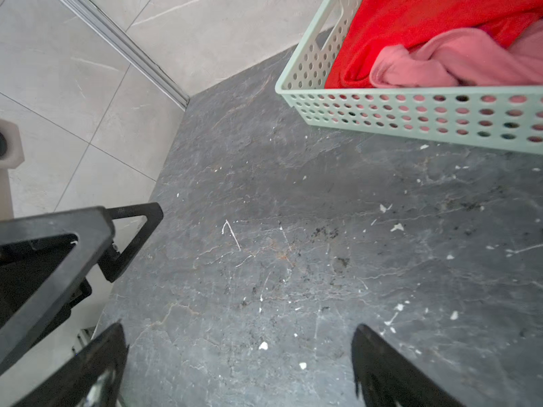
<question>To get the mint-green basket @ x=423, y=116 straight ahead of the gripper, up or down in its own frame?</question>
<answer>Up</answer>
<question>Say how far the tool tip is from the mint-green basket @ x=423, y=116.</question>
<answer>25.0 cm</answer>
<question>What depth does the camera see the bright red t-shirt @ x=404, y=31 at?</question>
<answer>21.3 cm</answer>
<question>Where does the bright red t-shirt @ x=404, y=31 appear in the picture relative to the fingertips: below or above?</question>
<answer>Above</answer>
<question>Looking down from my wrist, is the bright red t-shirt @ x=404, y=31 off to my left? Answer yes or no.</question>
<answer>No</answer>
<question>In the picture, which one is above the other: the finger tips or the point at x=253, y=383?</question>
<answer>The finger tips</answer>
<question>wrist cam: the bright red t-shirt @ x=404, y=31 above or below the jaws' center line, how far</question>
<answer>Up: 12.7 cm</answer>
